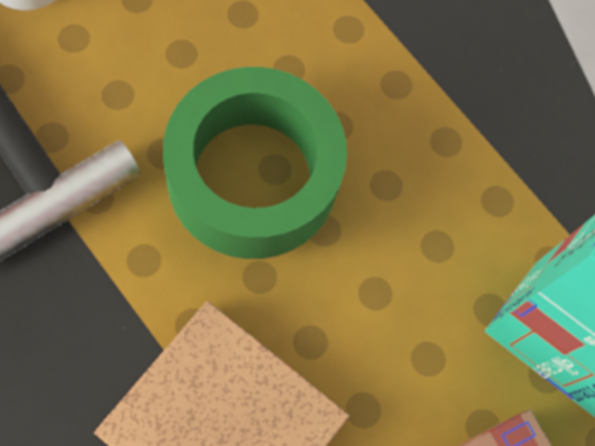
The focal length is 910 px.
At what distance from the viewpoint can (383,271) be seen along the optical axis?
1.936ft

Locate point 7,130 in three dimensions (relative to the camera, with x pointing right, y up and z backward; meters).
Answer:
(-0.184, 0.059, -0.573)

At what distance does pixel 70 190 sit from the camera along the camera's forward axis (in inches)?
22.15

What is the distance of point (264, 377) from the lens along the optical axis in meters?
0.54

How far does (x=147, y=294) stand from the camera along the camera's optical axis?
573mm

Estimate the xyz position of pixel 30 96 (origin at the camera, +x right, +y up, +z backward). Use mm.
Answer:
(-179, 85, -608)

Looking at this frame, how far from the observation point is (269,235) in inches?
21.30

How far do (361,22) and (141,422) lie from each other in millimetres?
315

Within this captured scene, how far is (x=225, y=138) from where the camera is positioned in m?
0.61

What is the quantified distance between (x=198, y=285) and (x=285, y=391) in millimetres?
91

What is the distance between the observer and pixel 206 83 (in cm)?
56.9

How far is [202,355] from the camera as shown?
54.1cm

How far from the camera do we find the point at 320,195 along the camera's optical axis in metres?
0.55

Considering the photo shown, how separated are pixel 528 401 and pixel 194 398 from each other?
0.21 m

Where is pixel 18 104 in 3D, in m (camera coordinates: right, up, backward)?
(-0.187, 0.079, -0.606)
